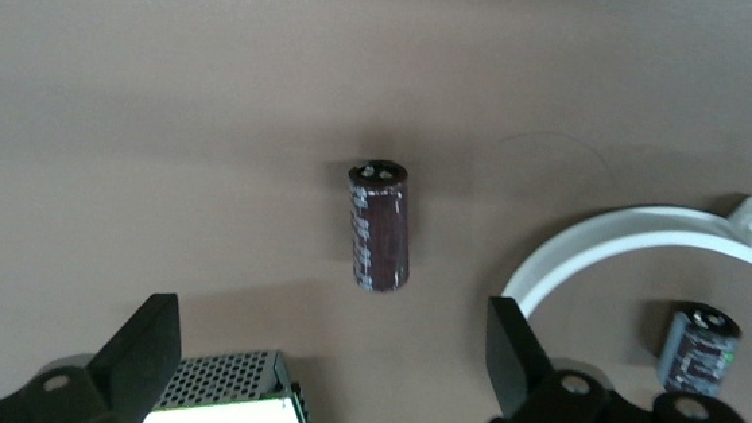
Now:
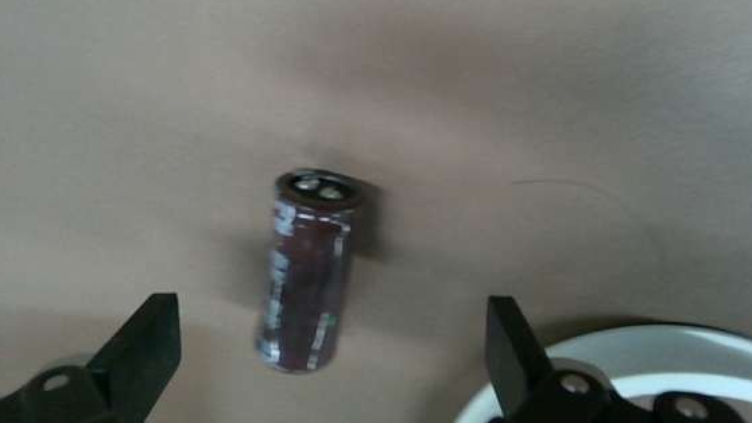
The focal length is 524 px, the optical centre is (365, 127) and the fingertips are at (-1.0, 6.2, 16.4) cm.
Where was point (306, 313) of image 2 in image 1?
[386, 253]
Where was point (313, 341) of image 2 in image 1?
[394, 271]
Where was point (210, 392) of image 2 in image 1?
[329, 321]
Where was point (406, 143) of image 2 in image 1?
[425, 130]
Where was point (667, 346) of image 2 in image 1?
[622, 222]
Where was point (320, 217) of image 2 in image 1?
[381, 192]
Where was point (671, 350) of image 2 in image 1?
[625, 224]
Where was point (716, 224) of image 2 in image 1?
[639, 138]
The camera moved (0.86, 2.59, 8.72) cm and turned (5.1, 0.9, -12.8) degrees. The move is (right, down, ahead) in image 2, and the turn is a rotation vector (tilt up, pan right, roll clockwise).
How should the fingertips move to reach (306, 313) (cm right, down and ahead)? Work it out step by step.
In image 1: (386, 253)
Lens distortion: small
Corrected for the turn = (386, 253) rotated by (-5.1, -0.9, 12.8) degrees = (344, 304)
Disparity in x = 344 − 306 = 38 px
Pixels from centre = 344 − 365 = -21 px
Depth = (focal length × move right − pixels from centre × move ahead) ÷ disparity = (524 × 0.86 − (-21) × 8.72) ÷ 38 = (450.64 − (-183.12)) ÷ 38 = 633.76 ÷ 38 = 16.7 cm
Right of the camera = (x − centre x) × depth ÷ focal length = (306 − 365) × 16.7 ÷ 524 = -1.9 cm
Down from the camera = (y − centre y) × depth ÷ focal length = (313 − 127) × 16.7 ÷ 524 = 5.9 cm
From the fingertips = (right, down, depth) − fingertips = (-1.9, 5.9, 16.7) − (-1.0, 6.2, 16.4) = (-0.9, -0.3, 0.3) cm
Would closing now pinch that exact spot? yes
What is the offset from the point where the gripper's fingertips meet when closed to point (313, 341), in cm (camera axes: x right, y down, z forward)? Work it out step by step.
In image 1: (394, 271)
Lens distortion: small
Corrected for the turn = (394, 271) rotated by (-5.1, -0.9, 12.8) degrees = (348, 324)
Disparity in x = 348 − 313 = 35 px
Pixels from centre = 348 − 365 = -17 px
Depth = (focal length × move right − pixels from centre × move ahead) ÷ disparity = (524 × 0.86 − (-17) × 8.72) ÷ 35 = (450.64 − (-148.24)) ÷ 35 = 598.88 ÷ 35 = 17.1 cm
Right of the camera = (x − centre x) × depth ÷ focal length = (313 − 365) × 17.1 ÷ 524 = -1.7 cm
Down from the camera = (y − centre y) × depth ÷ focal length = (341 − 127) × 17.1 ÷ 524 = 7.0 cm
From the fingertips = (right, down, depth) − fingertips = (-1.7, 7.0, 17.1) − (-1.0, 6.2, 16.4) = (-0.7, 0.8, 0.7) cm
Would closing now pinch that exact spot? maybe
